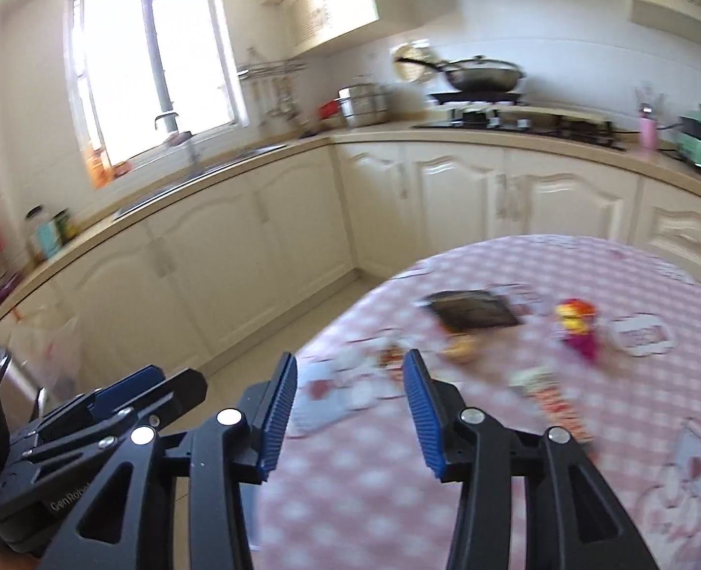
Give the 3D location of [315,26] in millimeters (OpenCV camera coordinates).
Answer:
(-189, -1433, 1202)

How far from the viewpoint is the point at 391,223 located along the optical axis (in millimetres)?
1264

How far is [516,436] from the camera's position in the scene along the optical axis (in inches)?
2.74

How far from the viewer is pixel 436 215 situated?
3.465ft

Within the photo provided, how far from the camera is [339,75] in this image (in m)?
1.664

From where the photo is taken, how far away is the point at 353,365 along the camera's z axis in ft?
0.806

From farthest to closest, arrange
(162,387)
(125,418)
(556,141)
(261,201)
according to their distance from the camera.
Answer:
(261,201)
(556,141)
(162,387)
(125,418)

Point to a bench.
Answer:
(362,511)

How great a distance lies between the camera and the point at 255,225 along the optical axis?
1158mm

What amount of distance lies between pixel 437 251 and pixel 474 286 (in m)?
0.875

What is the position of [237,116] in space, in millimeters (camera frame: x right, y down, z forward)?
(-670, -1001, 1500)

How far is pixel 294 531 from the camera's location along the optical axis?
5.35 inches

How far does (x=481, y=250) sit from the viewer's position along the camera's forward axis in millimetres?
359

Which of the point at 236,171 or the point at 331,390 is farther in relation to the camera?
the point at 236,171

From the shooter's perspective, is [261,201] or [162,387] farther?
[261,201]

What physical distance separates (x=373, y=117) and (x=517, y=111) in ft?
2.846

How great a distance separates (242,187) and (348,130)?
61.0 cm

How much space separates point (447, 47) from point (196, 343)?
5.956 feet
